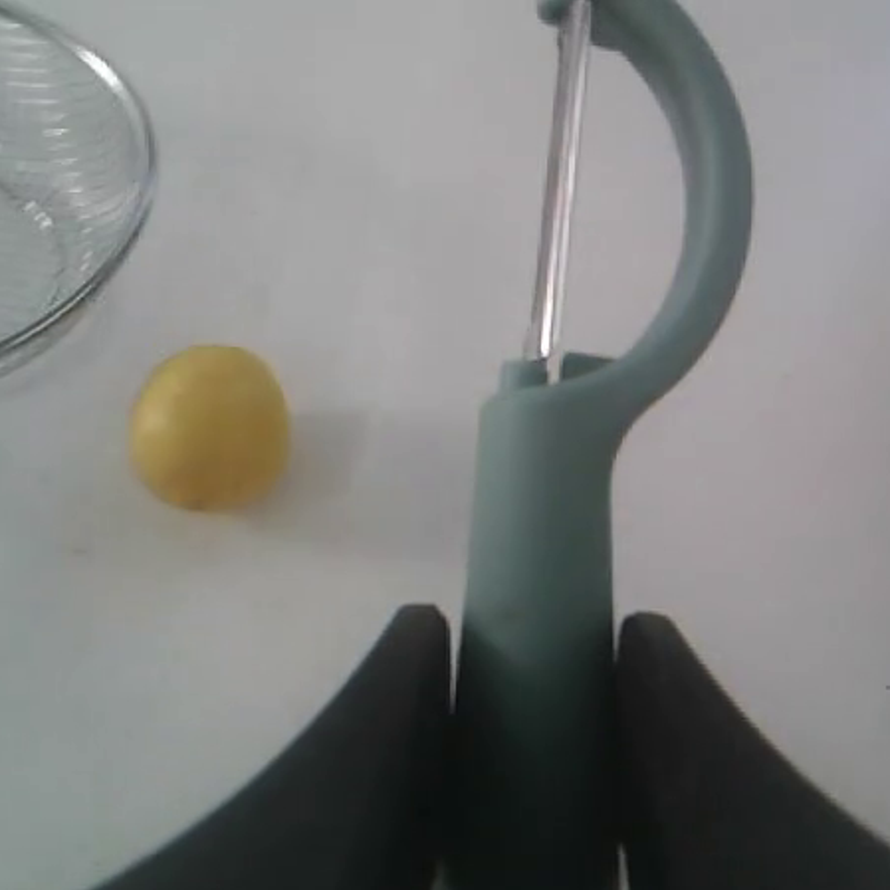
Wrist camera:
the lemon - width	56 mm
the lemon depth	340 mm
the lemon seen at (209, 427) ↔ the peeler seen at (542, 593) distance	258 mm
